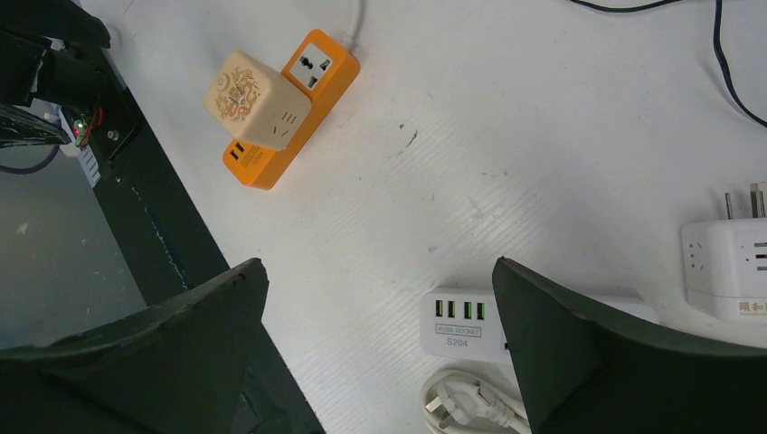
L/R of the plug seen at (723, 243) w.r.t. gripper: Right.
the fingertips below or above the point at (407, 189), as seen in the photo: Below.
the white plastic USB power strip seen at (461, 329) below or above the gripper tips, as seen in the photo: Below.
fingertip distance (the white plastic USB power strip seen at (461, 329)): 6.6 inches.
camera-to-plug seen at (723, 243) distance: 8.5 inches.
